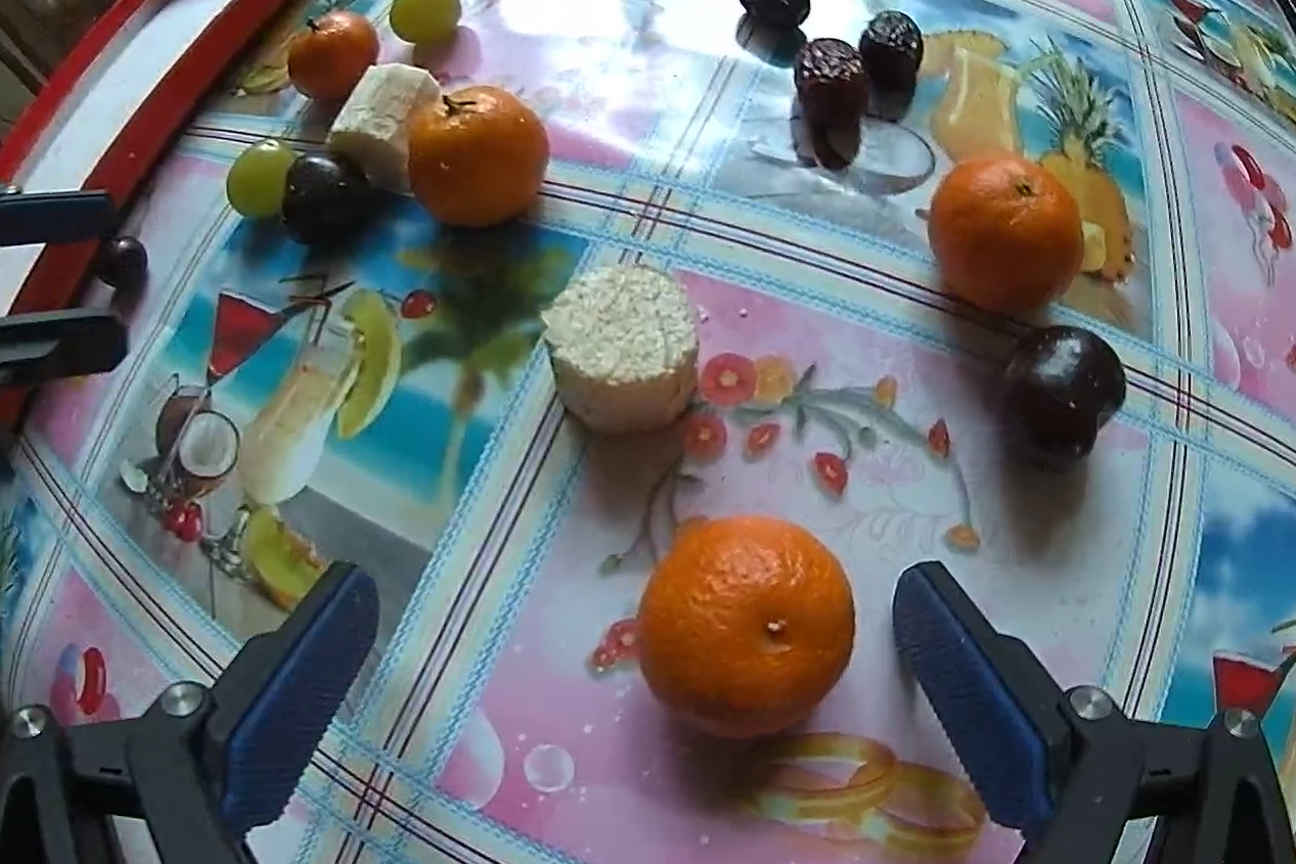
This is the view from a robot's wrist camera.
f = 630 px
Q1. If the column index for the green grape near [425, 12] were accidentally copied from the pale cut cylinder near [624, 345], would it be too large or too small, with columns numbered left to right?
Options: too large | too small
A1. too large

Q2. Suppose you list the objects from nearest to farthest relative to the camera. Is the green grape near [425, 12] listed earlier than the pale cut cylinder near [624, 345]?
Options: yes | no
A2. no

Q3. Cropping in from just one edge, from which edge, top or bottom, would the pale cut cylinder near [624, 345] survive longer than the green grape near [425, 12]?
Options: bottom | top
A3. top

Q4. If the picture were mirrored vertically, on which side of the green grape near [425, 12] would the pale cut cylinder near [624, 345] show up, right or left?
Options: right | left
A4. right

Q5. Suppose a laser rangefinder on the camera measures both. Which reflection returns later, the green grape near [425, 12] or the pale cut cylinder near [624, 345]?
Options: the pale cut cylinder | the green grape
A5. the green grape

